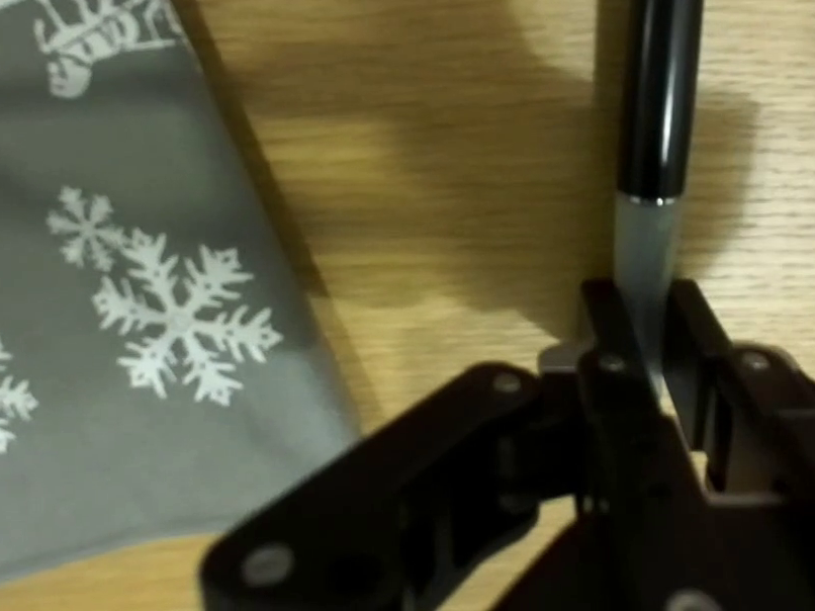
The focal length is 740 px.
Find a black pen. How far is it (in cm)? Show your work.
Location: (660, 83)
Endpoints: (621, 129), (691, 135)
Apparent size = √((691 − 621)² + (135 − 129)²) = 70 px
True size ≈ 1.3 cm
Distance = focal length × true size ÷ apparent size = 740 × 1.3 ÷ 70 = 13.7 cm
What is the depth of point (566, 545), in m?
0.089
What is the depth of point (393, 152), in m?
0.156
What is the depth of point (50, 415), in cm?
16.1
